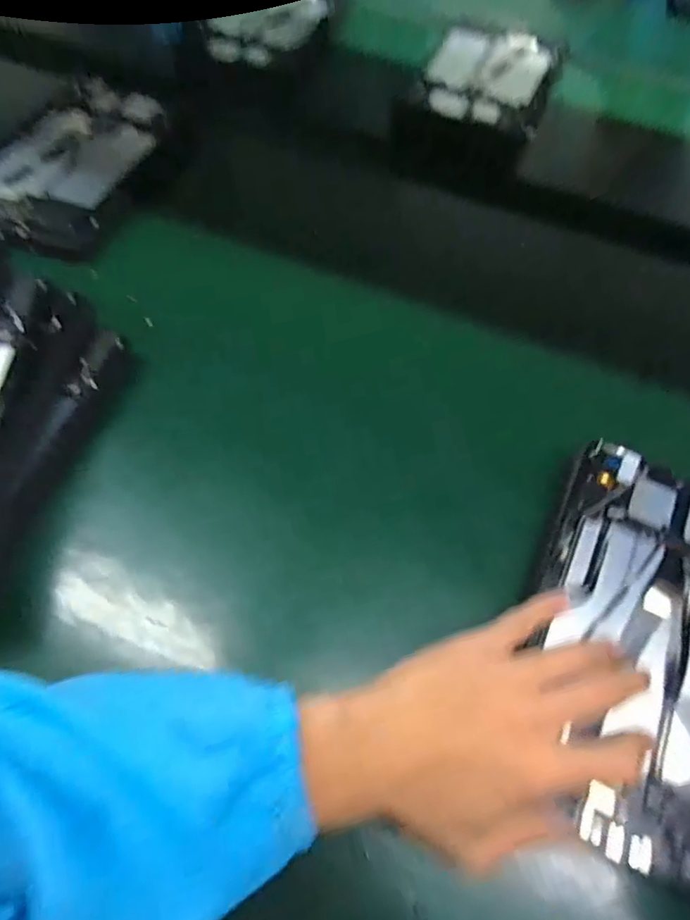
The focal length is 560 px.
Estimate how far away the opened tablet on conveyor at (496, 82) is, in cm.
68.4
